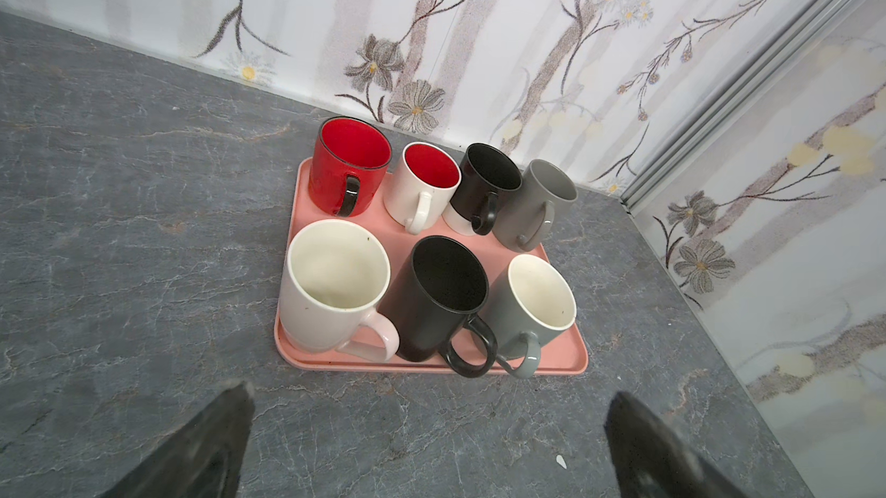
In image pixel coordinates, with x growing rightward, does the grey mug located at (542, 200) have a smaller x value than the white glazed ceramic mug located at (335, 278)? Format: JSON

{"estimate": "no"}

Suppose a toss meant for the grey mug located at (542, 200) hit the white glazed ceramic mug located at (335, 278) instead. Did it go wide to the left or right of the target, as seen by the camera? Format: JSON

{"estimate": "left"}

